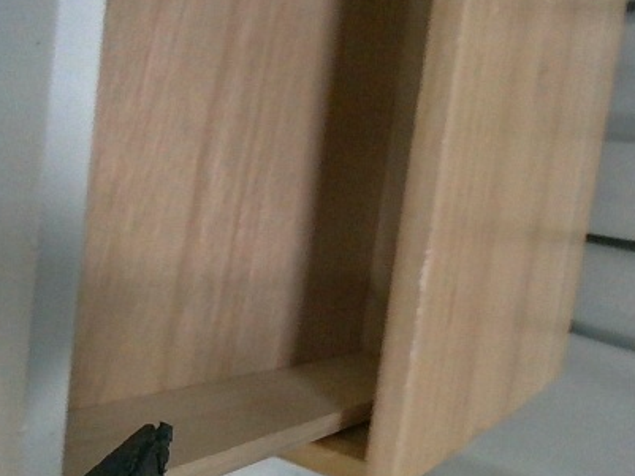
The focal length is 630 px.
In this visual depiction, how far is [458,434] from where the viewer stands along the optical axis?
25.5cm

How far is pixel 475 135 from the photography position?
0.22 metres

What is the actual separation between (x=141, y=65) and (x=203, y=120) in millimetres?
31

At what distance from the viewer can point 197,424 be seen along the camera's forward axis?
19.9 cm

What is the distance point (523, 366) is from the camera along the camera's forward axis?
13.03 inches

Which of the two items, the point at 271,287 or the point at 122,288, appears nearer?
the point at 122,288

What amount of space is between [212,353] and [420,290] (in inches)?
3.48

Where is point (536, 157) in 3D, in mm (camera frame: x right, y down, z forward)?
(100, -37, 289)

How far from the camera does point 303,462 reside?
22.8cm

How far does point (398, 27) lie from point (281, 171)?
11.2 centimetres

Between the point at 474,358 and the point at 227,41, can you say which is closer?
the point at 227,41

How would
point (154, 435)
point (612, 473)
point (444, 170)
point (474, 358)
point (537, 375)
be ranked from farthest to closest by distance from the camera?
point (612, 473), point (537, 375), point (474, 358), point (444, 170), point (154, 435)

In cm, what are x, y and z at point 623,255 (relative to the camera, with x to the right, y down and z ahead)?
(22.0, 1.2, 44.3)

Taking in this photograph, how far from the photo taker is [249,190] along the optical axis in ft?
0.82

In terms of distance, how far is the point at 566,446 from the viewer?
0.47m

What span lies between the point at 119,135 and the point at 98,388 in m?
0.08

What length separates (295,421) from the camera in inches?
8.40

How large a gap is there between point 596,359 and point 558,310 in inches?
3.87

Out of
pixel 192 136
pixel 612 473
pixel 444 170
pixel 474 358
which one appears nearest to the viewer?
pixel 444 170

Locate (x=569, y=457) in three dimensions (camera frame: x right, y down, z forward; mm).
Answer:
(195, 170, 467)

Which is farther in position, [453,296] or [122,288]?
[453,296]

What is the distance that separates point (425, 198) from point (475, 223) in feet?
0.14

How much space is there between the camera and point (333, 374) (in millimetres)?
277
